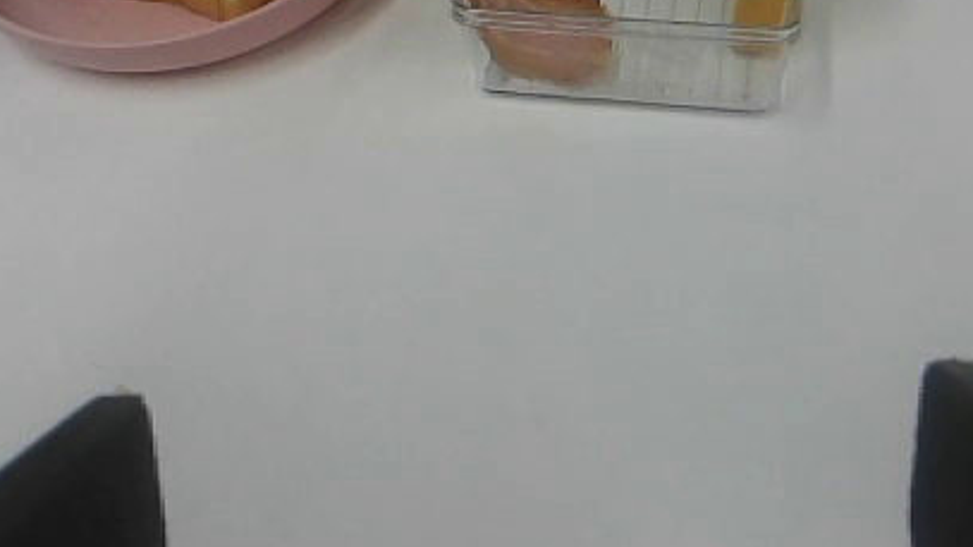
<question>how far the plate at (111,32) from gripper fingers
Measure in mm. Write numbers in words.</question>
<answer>Four hundred forty-seven millimetres</answer>
